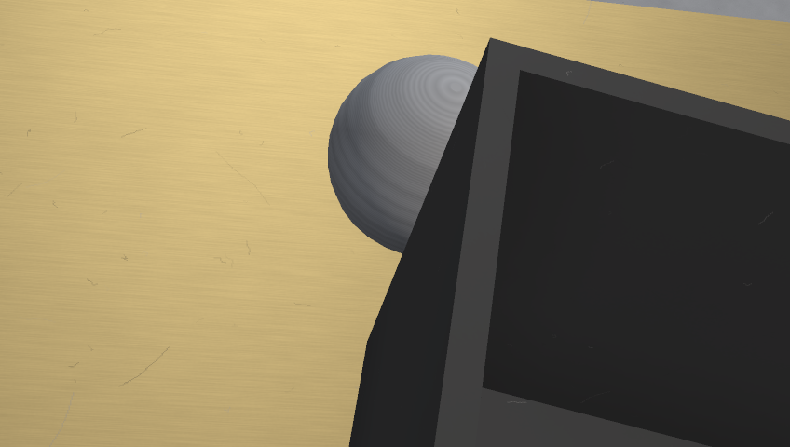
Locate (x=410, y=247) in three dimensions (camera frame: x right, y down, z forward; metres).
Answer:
(0.004, 0.006, 0.480)

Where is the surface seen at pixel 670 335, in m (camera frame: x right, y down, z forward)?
(0.071, 0.029, 0.492)

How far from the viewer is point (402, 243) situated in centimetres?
52.1

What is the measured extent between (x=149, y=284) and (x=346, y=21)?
12.8 centimetres

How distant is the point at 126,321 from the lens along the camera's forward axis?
0.507 meters

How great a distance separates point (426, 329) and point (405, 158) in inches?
4.06

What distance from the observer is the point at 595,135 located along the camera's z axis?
17.37 inches

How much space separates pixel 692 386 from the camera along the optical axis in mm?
506

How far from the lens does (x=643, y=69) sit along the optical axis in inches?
24.48

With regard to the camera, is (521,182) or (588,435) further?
(588,435)

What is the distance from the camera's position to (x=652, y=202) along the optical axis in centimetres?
45.5

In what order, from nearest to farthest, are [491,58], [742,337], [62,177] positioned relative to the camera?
[491,58], [742,337], [62,177]

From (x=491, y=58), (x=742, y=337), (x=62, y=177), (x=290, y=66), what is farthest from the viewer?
(x=290, y=66)

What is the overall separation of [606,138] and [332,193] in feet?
0.432

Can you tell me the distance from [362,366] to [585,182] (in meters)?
0.096

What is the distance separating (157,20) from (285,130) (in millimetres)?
55

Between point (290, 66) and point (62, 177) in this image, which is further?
point (290, 66)

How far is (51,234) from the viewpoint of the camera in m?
0.519

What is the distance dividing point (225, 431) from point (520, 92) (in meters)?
0.125

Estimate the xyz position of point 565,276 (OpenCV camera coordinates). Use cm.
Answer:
(4.3, 1.3, 47.9)

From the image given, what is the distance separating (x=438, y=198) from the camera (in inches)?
17.69

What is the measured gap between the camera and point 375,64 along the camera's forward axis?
0.592 metres
